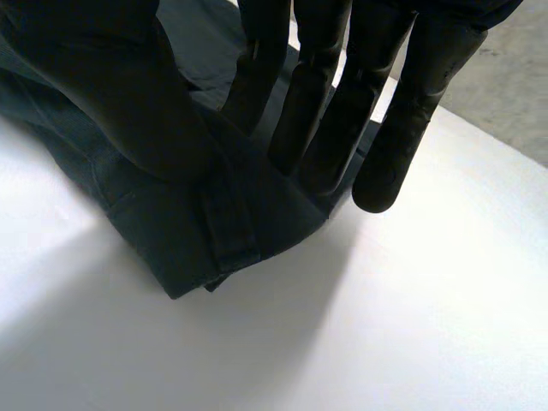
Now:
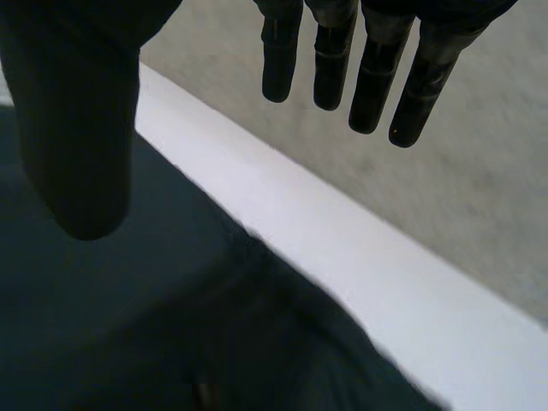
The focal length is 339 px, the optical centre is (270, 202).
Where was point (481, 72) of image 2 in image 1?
out of view
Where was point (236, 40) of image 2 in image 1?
out of view
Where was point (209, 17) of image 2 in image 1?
out of view
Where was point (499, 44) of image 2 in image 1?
out of view
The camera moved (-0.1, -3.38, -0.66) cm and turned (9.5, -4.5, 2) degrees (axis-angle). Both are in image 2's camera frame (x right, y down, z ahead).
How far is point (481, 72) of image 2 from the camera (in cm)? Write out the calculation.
Same point in image 1: out of view, so can't triangulate
Depth by eye ≈ 55.2 cm
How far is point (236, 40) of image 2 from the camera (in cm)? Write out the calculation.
Same point in image 1: out of view, so can't triangulate
Depth by eye ≈ 73.0 cm
